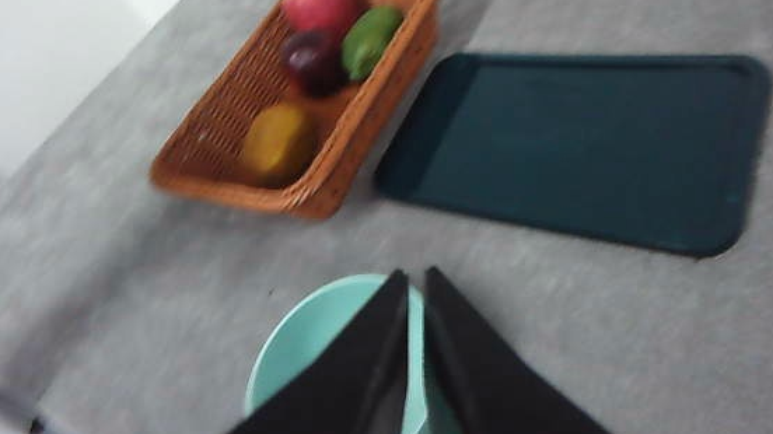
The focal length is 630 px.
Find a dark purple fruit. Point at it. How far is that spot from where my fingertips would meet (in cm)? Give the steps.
Where the fingertips would meet: at (418, 289), depth: about 12.3 cm
Dark purple fruit: at (310, 52), depth: about 56.7 cm
Forward = object depth - fingertip depth = 56.7 - 12.3 = 44.4 cm
Right of the fingertips: about -9.4 cm
Down from the fingertips: about -10.7 cm
Straight-line distance = sqrt(forward^2 + right^2 + down^2) = sqrt(44.4^2 + (-9.4)^2 + (-10.7)^2) = 46.6 cm
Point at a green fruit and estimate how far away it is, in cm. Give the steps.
Pixel: (366, 41)
Edges: (348, 71), (387, 6)
Apparent size = sqrt((387 - 348)^2 + (71 - 6)^2) = 76 px
Real size: about 7.0 cm
Depth = focal length * real size / apparent size = 630 * 7.0 / 76 = 58.0 cm
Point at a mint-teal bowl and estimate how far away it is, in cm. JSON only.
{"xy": [307, 329], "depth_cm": 39.2}
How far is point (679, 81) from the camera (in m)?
0.452
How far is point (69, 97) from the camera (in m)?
1.426
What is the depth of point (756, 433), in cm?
30.0
